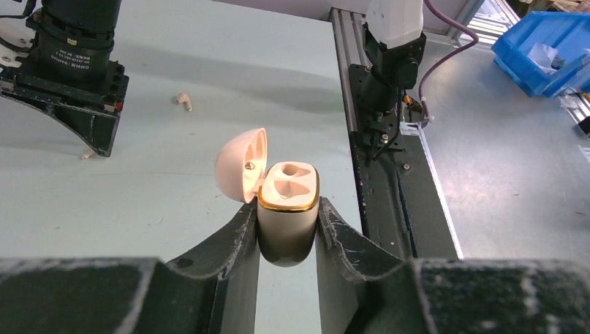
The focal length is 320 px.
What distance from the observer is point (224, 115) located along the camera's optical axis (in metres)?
0.467

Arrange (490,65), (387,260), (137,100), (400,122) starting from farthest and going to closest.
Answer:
(490,65), (400,122), (137,100), (387,260)

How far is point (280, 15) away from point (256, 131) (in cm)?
61.2

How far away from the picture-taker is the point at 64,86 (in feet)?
0.964

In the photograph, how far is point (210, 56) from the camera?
21.15 inches

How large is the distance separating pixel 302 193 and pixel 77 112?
1.042ft

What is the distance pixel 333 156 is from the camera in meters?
0.463

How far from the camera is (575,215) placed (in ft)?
1.600

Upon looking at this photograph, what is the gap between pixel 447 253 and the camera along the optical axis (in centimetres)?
40.1

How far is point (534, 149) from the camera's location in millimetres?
565

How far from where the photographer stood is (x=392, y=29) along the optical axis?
387mm

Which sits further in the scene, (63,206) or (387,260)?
(63,206)

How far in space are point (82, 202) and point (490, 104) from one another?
699mm

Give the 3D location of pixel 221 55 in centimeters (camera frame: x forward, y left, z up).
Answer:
(54.4, 12.9, 19.5)

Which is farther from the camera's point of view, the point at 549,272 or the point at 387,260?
the point at 387,260

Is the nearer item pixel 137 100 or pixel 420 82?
pixel 137 100

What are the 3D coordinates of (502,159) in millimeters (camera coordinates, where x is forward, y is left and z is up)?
(532, -353, 12)

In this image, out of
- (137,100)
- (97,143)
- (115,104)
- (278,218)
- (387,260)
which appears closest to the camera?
(387,260)

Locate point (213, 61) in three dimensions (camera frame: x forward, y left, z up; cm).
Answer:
(53.1, 13.8, 17.9)

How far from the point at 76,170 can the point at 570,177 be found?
2.478 ft

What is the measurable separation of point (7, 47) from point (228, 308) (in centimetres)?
35.8

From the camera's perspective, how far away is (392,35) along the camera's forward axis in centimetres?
39.2

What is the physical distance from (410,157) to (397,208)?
10.0 cm
